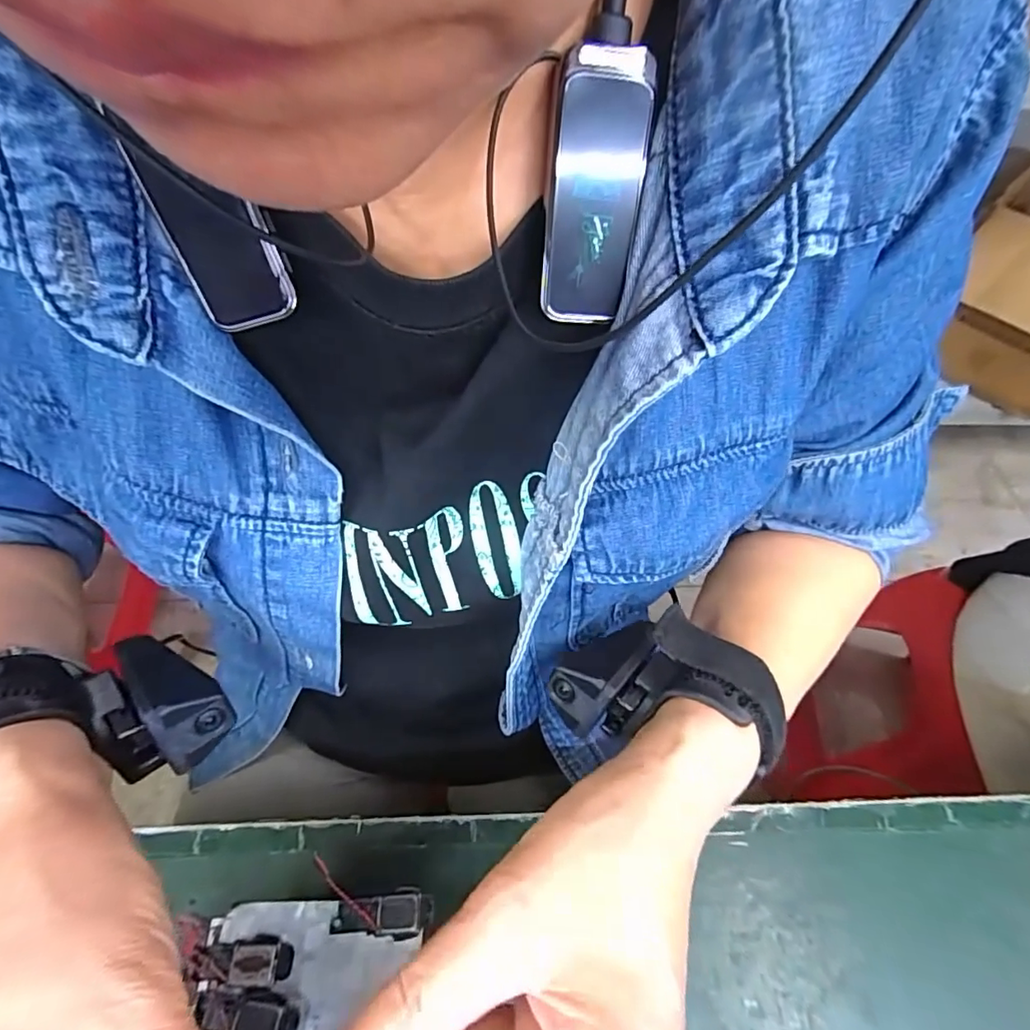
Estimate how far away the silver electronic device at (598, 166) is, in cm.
14.8
